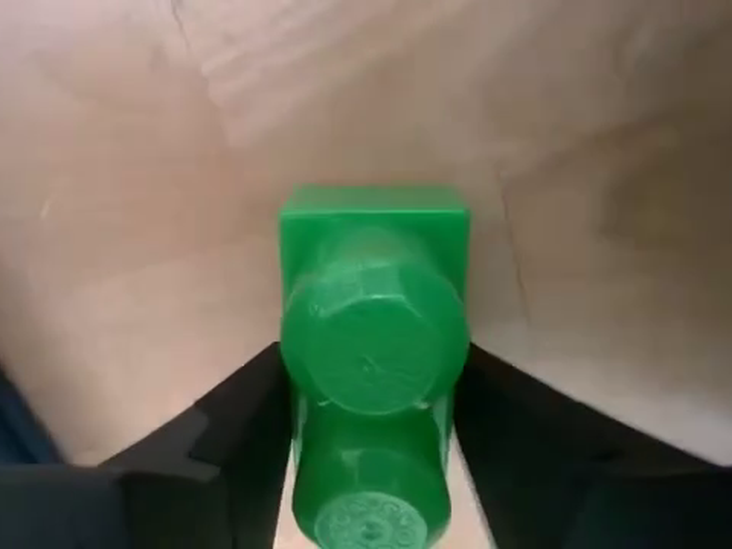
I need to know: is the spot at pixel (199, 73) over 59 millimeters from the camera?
yes
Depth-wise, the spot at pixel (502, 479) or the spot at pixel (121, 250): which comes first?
the spot at pixel (502, 479)
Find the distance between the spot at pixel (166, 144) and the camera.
approx. 104 millimeters
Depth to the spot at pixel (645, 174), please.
approx. 106 millimeters
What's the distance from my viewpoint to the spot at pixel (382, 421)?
approx. 81 millimeters
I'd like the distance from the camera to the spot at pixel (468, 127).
approx. 102 millimeters
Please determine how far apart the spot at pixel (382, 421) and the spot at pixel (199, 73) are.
approx. 77 millimeters
